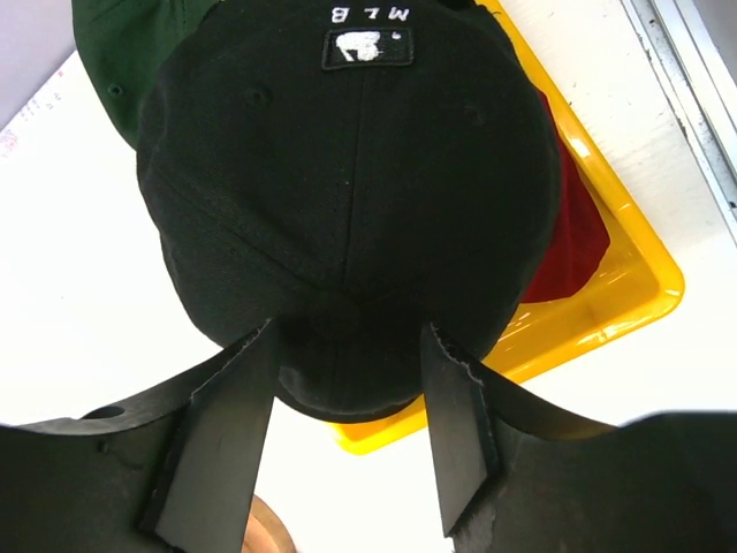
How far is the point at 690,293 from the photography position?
28.4 centimetres

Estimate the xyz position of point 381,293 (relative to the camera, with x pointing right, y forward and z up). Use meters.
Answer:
(0.004, 0.151, -0.003)

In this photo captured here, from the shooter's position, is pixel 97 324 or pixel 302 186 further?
pixel 97 324

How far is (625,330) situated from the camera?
0.250 meters

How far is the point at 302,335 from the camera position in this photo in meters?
0.154

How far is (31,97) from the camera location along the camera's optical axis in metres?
0.480

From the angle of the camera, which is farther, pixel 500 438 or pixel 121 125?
pixel 121 125

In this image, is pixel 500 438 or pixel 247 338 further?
pixel 247 338

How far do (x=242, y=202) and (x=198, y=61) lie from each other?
4.9 cm

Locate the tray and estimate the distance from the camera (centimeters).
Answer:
[600,311], 26.8 centimeters

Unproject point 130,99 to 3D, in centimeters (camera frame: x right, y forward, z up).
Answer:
(-12.7, 23.8, 9.8)

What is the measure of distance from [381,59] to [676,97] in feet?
0.743

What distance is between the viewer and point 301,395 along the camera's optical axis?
0.160 m

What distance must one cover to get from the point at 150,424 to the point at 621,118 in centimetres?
31.1

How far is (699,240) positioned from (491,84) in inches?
8.39

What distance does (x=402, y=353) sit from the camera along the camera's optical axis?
0.510 feet

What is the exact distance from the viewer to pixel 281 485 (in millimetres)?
445

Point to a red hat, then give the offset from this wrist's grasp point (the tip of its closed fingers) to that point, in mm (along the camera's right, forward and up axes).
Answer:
(570, 249), offset (120, 105, 36)

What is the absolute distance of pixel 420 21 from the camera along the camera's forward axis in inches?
5.79
